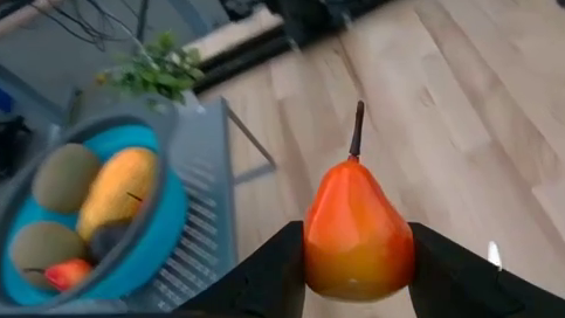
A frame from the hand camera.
Can you see whether the point at column 452, row 313 or the point at column 535, row 193 is farther from the camera? Reply in plain English. Answer: The farther one is the point at column 535, row 193.
Can you see whether the point at column 102, row 265 or the pear at column 357, row 234 is farther from the camera? Reply in plain English. Answer: The farther one is the point at column 102, row 265.
Can you see whether the point at column 330, row 292 or the point at column 75, row 119 is farther from the camera? Reply in plain English. Answer: The farther one is the point at column 75, row 119.
Can you see whether the point at column 179, row 124 or the point at column 400, row 32 is farther from the camera? Reply in plain English. Answer: The farther one is the point at column 400, row 32.
how far apart the pear at column 357, row 234 and the point at column 75, row 119
Reply in plain English. Answer: It comes to 3117 mm.
How far is the point at column 400, row 32 to the point at column 330, row 292? Reply in plain English. Answer: Straight line: 624 mm.
how far is it the point at column 179, row 124 to the point at column 535, row 193
Reply in plain English. Answer: Roughly 424 mm.
Can you estimate how far the point at column 452, row 313 is from the point at column 102, row 265? Reply in plain English. Answer: ~276 mm
